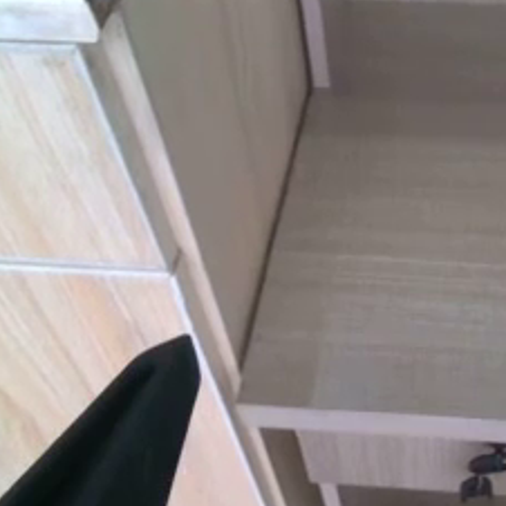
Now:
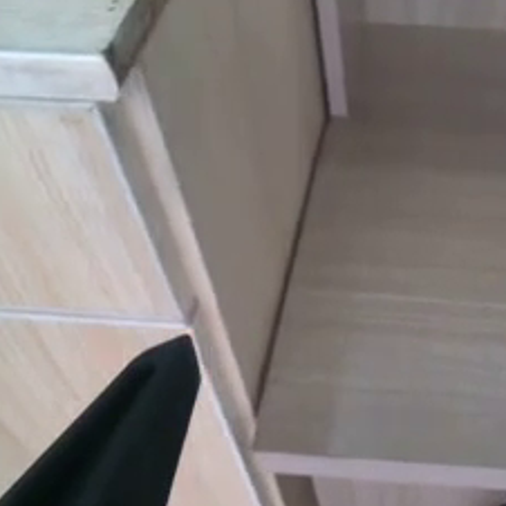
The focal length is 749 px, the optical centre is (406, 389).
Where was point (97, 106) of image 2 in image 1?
[79, 48]
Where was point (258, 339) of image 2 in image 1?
[243, 298]
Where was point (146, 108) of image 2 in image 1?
[127, 55]
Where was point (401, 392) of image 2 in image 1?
[381, 347]
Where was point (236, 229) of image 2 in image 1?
[217, 184]
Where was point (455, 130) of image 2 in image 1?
[434, 101]
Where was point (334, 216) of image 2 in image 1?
[316, 182]
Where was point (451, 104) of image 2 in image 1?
[430, 75]
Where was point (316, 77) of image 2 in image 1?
[298, 48]
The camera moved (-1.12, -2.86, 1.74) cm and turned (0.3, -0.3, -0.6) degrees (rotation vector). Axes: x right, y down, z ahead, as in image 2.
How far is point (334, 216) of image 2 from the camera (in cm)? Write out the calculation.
Match in image 1: (316, 182)
Lens distortion: small
Without the rotation = (316, 182) rotated by (-0.3, 0.3, 0.6) degrees = (322, 185)
Disparity in y = 185 - 216 = -31 px
Pixels from centre = 185 - 389 = -204 px
Depth = (focal length * move down - pixels from centre * move ahead) / disparity = (749 * (-2.86) - (-204) * 1.74) / (-31) = (-2142.14 - (-354.96)) / (-31) = -1787.18 / (-31) = 57.7 cm
